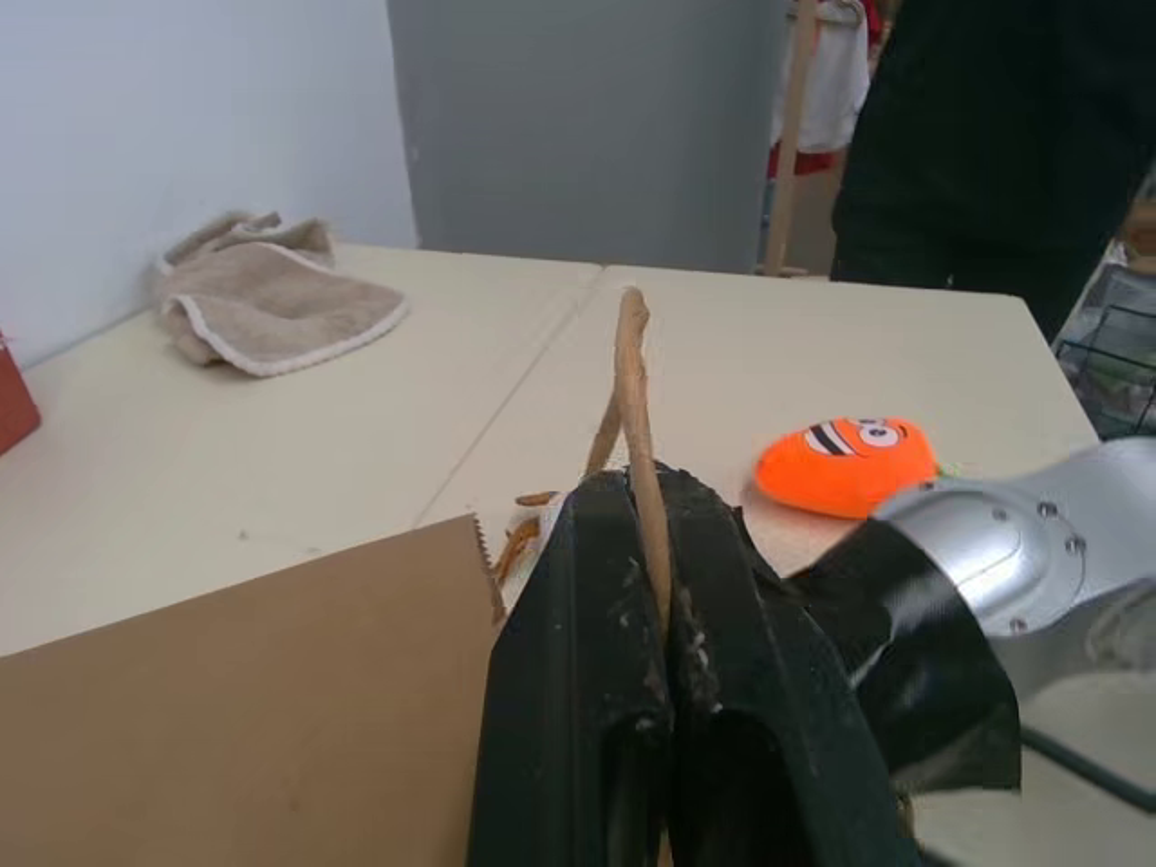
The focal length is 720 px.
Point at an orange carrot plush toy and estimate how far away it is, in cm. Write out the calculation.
Pixel: (837, 468)
Endpoints: (757, 468), (936, 468)
Span in pixels = 936 - 757 = 179 px
Real span ~ 8.6 cm
Depth = focal length * real span / span in pixels = 720 * 8.6 / 179 = 34.6 cm
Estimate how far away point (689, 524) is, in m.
0.072
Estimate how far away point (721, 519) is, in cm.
7.3
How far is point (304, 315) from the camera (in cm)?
60.4
